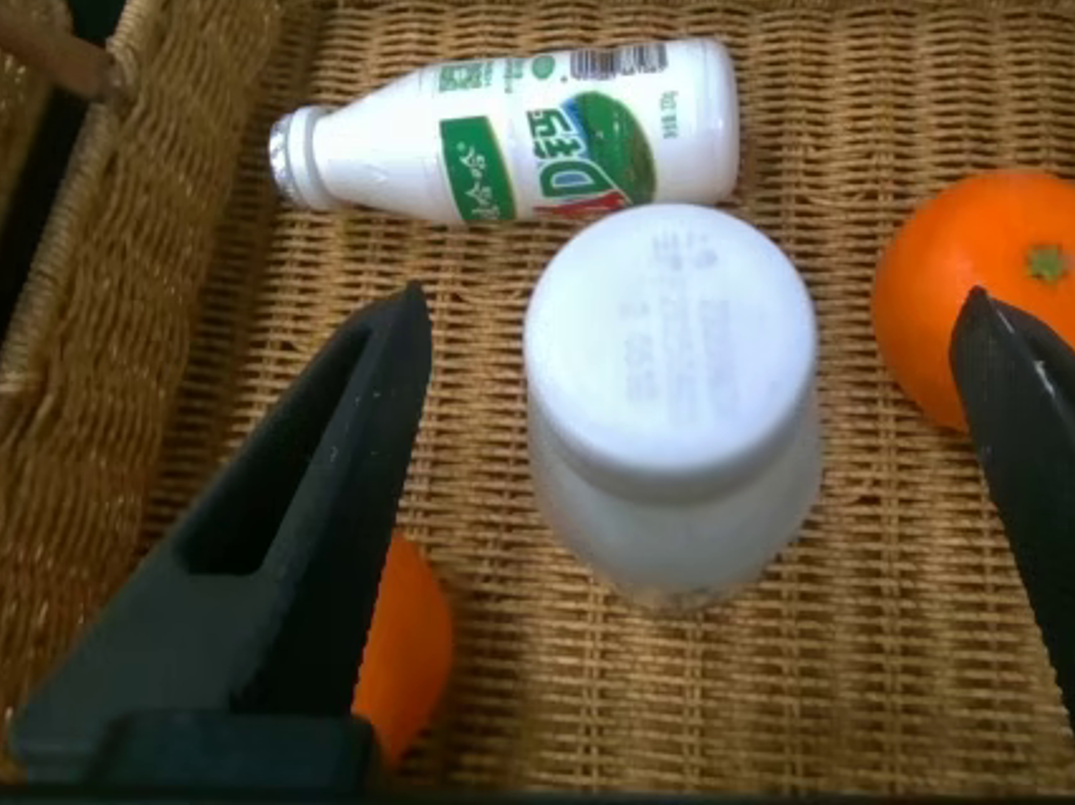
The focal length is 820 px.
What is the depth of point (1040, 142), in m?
0.288
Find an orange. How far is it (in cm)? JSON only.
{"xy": [1023, 235], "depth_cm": 21.3}
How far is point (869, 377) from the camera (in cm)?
26.3
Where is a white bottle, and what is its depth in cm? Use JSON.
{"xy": [596, 127], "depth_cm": 24.5}
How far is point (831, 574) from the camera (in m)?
0.243
